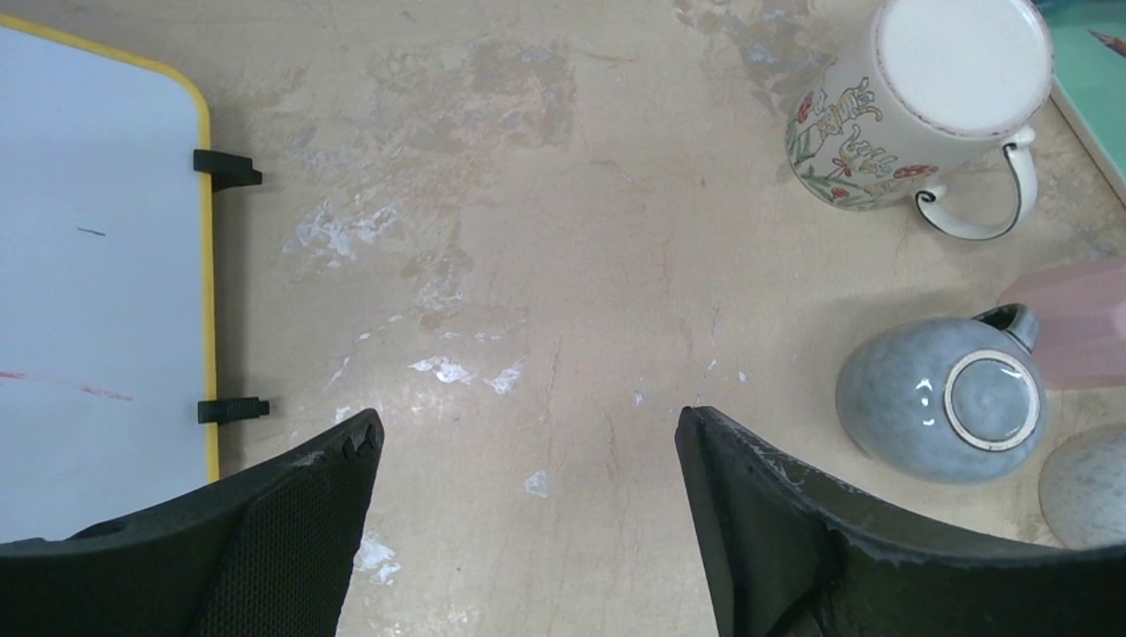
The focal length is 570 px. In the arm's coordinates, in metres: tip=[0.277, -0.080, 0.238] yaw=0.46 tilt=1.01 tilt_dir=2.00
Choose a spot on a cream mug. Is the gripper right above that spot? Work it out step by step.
Cream mug: at (928, 96)
Spot straight below the gripper: (543, 425)
Gap right in the picture ~ 0.199 m
Gap up in the picture ~ 0.168 m
Picture right, in the arm's axes = (cos(yaw), sin(yaw)) = (cos(0.46), sin(0.46)) = (0.896, 0.444)
Picture up, in the arm's axes = (-sin(yaw), cos(yaw)) = (-0.444, 0.896)
Move = gap right * picture right + gap up * picture up = 0.199 * (0.896, 0.444) + 0.168 * (-0.444, 0.896) = (0.104, 0.239) m
New position = tip + move = (0.277, -0.080) + (0.104, 0.239) = (0.381, 0.159) m
Distance to move = sqrt(0.104**2 + 0.239**2) = 0.261 m
Lined up (within 0.02 m)? 0.261 >= 0.02, so no
